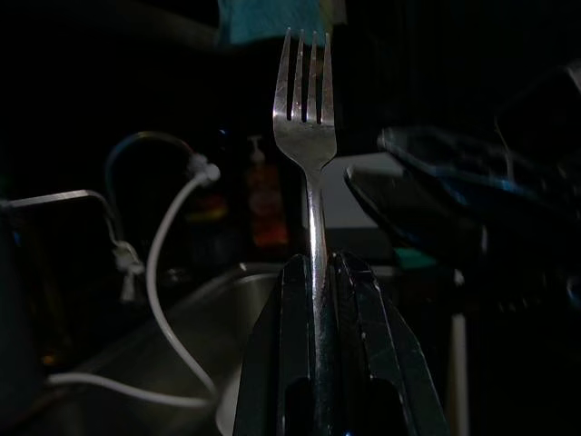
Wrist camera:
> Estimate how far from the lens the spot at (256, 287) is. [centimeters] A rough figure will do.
It's 73 centimeters away.
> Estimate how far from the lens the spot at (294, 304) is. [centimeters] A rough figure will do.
It's 8 centimeters away.
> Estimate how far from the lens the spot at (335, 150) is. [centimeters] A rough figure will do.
It's 12 centimeters away.
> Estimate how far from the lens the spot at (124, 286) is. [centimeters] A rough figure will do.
It's 60 centimeters away.
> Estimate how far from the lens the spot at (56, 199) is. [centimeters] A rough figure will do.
It's 45 centimeters away.
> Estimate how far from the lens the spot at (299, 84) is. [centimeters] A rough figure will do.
It's 14 centimeters away.
